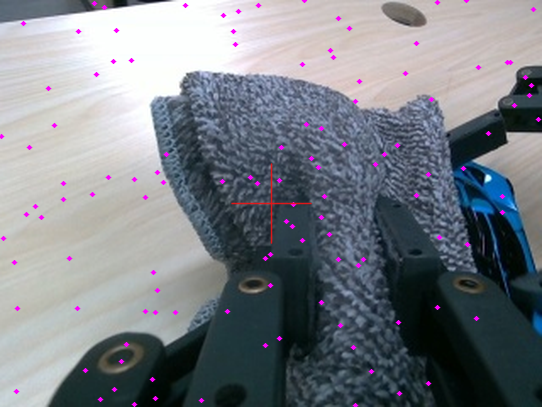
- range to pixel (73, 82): 245 mm
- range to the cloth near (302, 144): 86 mm
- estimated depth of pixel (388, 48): 326 mm
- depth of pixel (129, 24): 291 mm
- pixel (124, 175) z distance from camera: 207 mm
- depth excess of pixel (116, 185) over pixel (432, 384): 141 mm
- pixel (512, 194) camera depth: 198 mm
